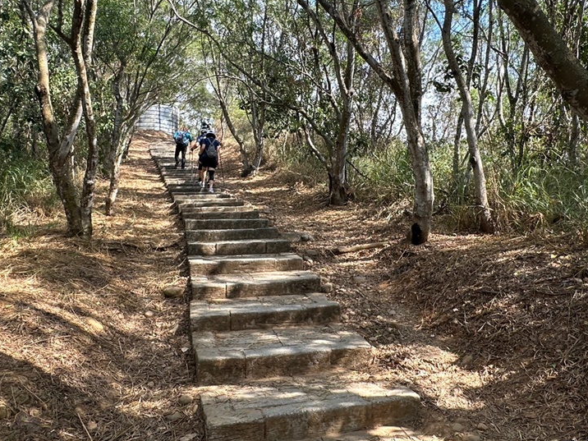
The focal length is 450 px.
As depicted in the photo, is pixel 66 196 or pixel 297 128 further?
pixel 297 128

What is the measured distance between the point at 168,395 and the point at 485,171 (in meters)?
4.59

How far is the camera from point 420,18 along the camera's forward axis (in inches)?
439

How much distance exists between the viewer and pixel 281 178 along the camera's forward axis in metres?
12.4

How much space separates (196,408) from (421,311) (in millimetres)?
2233

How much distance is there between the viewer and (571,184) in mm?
4795

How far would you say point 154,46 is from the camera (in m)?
11.1

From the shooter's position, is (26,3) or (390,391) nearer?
(390,391)

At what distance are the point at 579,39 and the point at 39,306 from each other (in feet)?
21.8

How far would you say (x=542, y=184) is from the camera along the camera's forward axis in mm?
4988

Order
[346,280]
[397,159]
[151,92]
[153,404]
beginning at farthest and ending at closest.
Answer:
[151,92]
[397,159]
[346,280]
[153,404]

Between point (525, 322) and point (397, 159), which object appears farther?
point (397, 159)

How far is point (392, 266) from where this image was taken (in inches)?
203

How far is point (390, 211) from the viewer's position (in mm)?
6764

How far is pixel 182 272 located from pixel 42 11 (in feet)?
11.2

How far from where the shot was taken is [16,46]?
6275 mm

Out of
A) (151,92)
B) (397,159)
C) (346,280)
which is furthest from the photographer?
(151,92)

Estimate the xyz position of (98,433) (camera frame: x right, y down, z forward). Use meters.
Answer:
(-1.13, 1.22, 2.74)

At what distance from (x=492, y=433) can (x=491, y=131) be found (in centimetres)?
536

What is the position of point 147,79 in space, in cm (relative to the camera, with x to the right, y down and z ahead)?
(-395, -384, 1217)

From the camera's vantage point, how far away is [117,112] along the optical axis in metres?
8.99

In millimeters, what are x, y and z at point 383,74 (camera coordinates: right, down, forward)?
(1012, -1656, 4970)

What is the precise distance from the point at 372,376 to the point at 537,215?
2.67 metres
